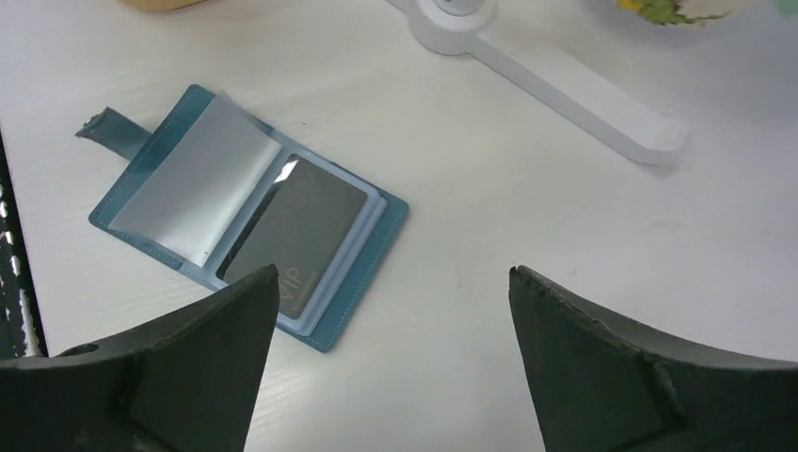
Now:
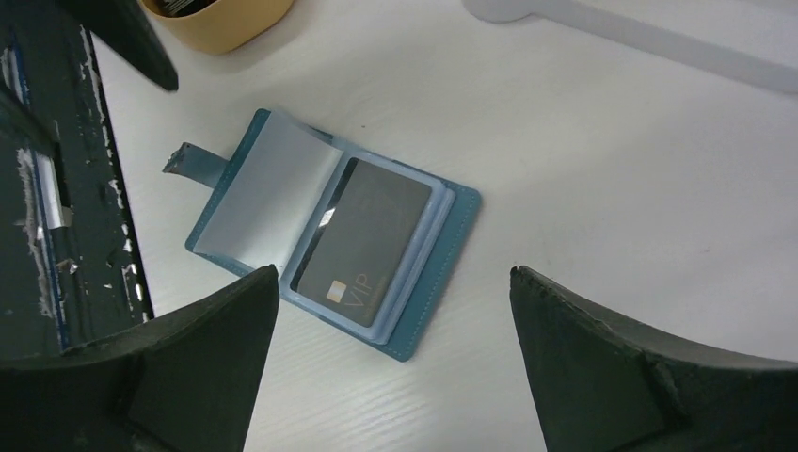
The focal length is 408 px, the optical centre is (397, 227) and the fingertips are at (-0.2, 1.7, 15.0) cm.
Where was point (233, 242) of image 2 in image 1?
[153, 222]
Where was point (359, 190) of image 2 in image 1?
[296, 187]
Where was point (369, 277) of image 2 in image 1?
[300, 272]
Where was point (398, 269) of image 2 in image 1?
[328, 268]
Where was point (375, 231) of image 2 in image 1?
[309, 228]
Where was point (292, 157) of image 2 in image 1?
[229, 143]
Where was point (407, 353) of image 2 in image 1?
[329, 345]
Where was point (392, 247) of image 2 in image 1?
[325, 245]
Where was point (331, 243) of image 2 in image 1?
[264, 235]
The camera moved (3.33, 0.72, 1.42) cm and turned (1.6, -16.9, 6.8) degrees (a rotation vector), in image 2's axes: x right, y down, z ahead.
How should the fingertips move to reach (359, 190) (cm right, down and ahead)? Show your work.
In image 1: (296, 187)
Lens distortion: small
With the camera's turn undone = (296, 187) rotated by (-1.6, 16.9, -6.8) degrees = (415, 204)
Shift in x = 415 - 359 = 56 px
Pixels from centre = 415 - 397 = 18 px
Depth = (focal length * move right - pixels from centre * move ahead) / shift = (408 * 3.33 - 18 * 1.42) / 56 = (1358.64 - 25.56) / 56 = 1333.08 / 56 = 23.8 cm
Right of the camera = (x - centre x) * depth / focal length = (359 - 397) * 23.8 / 408 = -2.2 cm
Down from the camera = (y - centre y) * depth / focal length = (190 - 227) * 23.8 / 408 = -2.2 cm
Offset = (right, down, depth) - fingertips = (-2.2, -2.2, 23.8) - (-0.2, 1.7, 15.0) = (-2.0, -3.9, 8.8) cm
Is that point where the fingertips would close? no
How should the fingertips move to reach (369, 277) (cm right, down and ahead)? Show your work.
In image 1: (300, 272)
Lens distortion: small
With the camera's turn undone = (300, 272) rotated by (-1.6, 16.9, -6.8) degrees = (428, 286)
Shift in x = 428 - 369 = 59 px
Pixels from centre = 428 - 397 = 31 px
Depth = (focal length * move right - pixels from centre * move ahead) / shift = (408 * 3.33 - 31 * 1.42) / 59 = (1358.64 - 44.02) / 59 = 1314.62 / 59 = 22.3 cm
Right of the camera = (x - centre x) * depth / focal length = (369 - 397) * 22.3 / 408 = -1.5 cm
Down from the camera = (y - centre y) * depth / focal length = (277 - 227) * 22.3 / 408 = 2.7 cm
Offset = (right, down, depth) - fingertips = (-1.5, 2.7, 22.3) - (-0.2, 1.7, 15.0) = (-1.3, 1.0, 7.3) cm
Is that point where the fingertips would close? no
